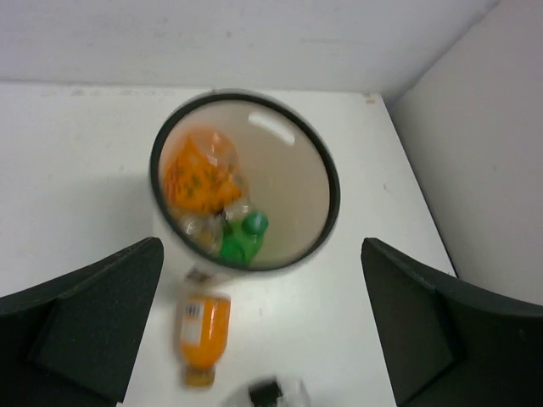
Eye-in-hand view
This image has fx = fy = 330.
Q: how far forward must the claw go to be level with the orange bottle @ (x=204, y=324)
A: 0.072 m.
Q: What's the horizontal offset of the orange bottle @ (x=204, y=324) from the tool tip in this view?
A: Left by 0.083 m.
